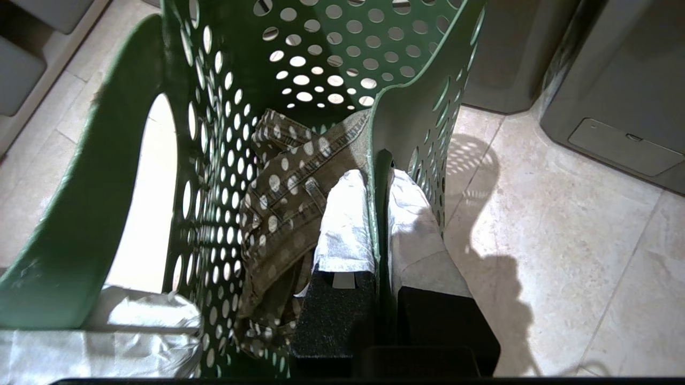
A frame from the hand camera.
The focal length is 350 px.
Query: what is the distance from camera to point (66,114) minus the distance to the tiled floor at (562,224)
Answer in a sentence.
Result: Point (66,114) is farther by 0.452 m.
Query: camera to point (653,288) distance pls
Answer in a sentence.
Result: It's roughly 0.649 m from the lens.
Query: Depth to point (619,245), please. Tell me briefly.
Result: About 0.674 m from the camera.
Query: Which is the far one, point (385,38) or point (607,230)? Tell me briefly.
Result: Looks like point (607,230).
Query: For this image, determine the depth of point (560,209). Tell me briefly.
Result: Depth: 0.715 m.
